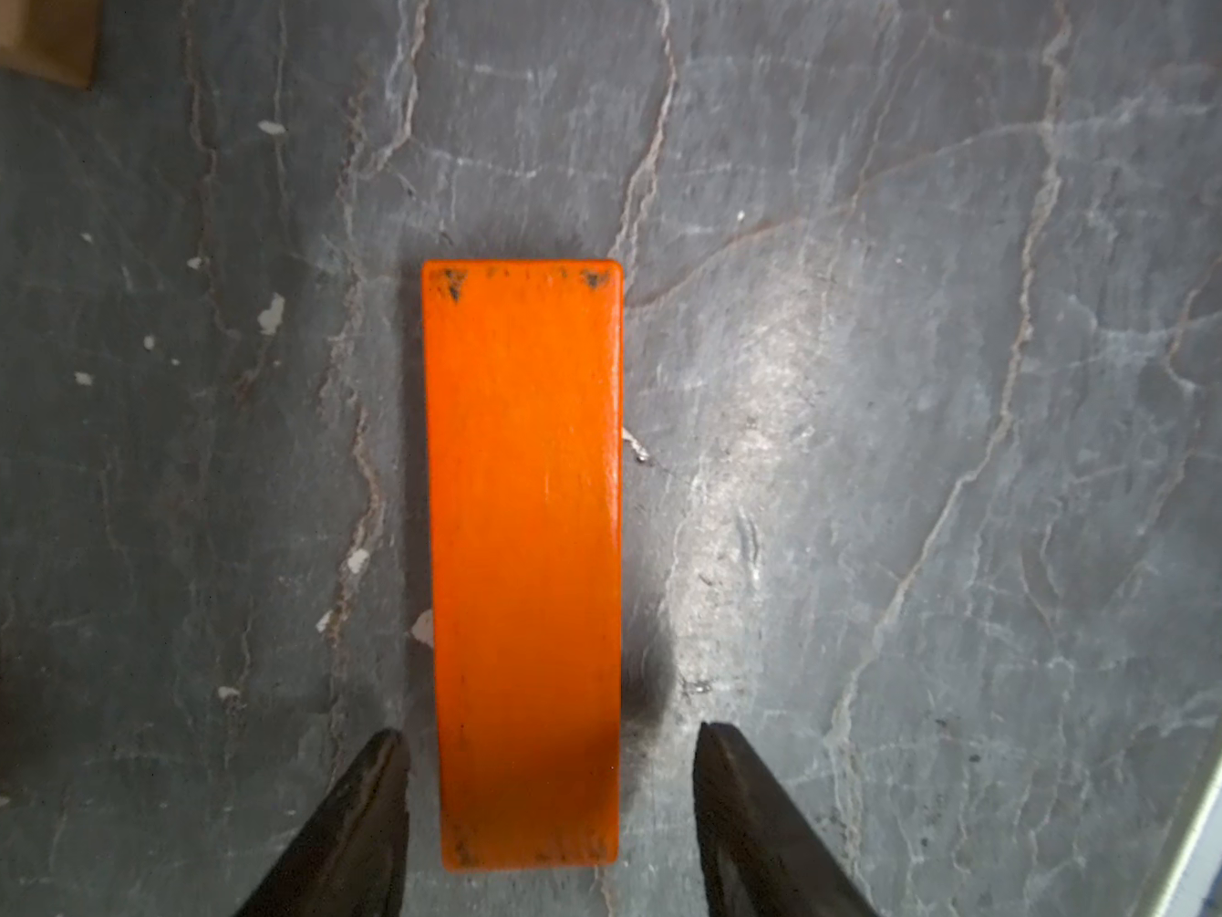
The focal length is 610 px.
Input: What is the longest dimension of the orange block at (522, 325)? Roughly is fine. Answer in a sentence.
Output: The real-world length of the orange block at (522, 325) comes to approximately 9 centimeters.
